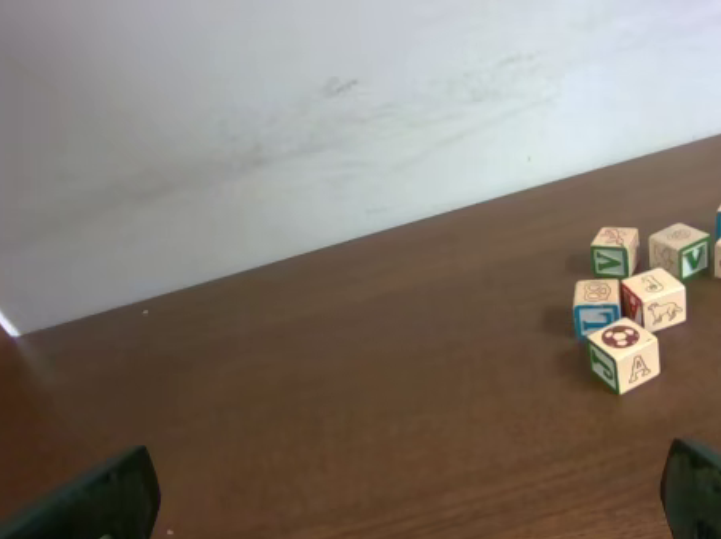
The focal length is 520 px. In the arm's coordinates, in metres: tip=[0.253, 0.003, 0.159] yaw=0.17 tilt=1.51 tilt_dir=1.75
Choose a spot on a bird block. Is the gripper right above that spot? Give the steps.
Bird block: pixel (623, 344)
Going straight down, the gripper lands: below the image
Offset right in the image ≈ 0.094 m
Offset up in the image ≈ 0.185 m
Image right, in the arm's axes = (cos(yaw), sin(yaw)) = (cos(0.17), sin(0.17)) = (0.986, 0.169)
Image up, in the arm's axes = (-sin(yaw), cos(yaw)) = (-0.169, 0.986)
Move = offset right × image right + offset up × image up = 0.094 × (0.986, 0.169) + 0.185 × (-0.169, 0.986) = (0.061, 0.198) m
Goal = tip + move = (0.253, 0.003) + (0.061, 0.198) = (0.314, 0.201) m
Length of the move = √(0.061² + 0.198²) = 0.207 m
Lined up (within 0.02 m)? 0.207 ≥ 0.02, so no
